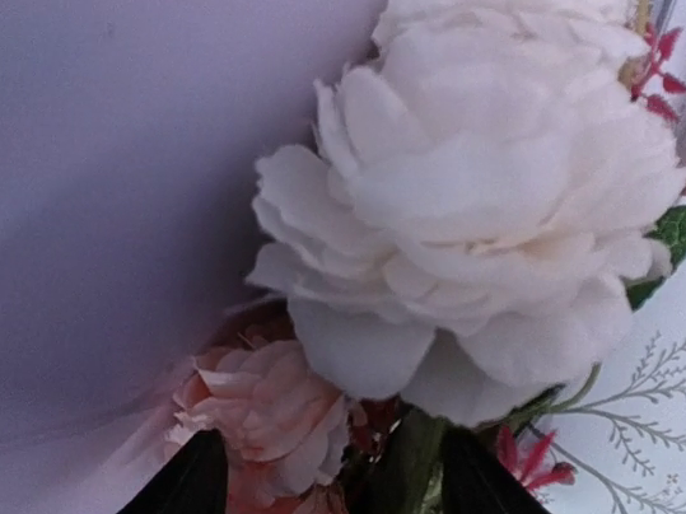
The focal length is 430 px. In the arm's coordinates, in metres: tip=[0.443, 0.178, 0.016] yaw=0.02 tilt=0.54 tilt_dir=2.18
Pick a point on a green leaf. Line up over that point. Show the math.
Green leaf: at (685, 225)
Where the gripper would land: (333, 452)
Gap right in the image ≈ 0.080 m
Gap up in the image ≈ 0.053 m
Image right, in the arm's axes = (cos(yaw), sin(yaw)) = (cos(0.02), sin(0.02)) = (1.000, 0.020)
Image up, in the arm's axes = (-sin(yaw), cos(yaw)) = (-0.020, 1.000)
Move = gap right · image right + gap up · image up = 0.080 · (1.000, 0.020) + 0.053 · (-0.020, 1.000) = (0.079, 0.055) m
Goal = tip + move = (0.443, 0.178) + (0.079, 0.055) = (0.522, 0.233) m
Length of the move = √(0.079² + 0.055²) = 0.096 m
Lined up before the move (within 0.02 m)? 0.096 ≥ 0.02, so no
